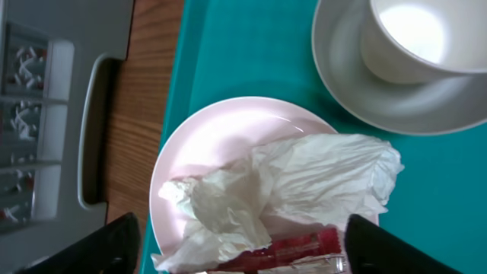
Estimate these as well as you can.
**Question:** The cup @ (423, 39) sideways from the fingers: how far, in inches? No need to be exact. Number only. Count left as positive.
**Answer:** -5

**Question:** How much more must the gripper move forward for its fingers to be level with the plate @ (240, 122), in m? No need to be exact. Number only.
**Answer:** 0.12

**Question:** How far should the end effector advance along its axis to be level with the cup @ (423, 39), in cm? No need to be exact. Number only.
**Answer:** 12

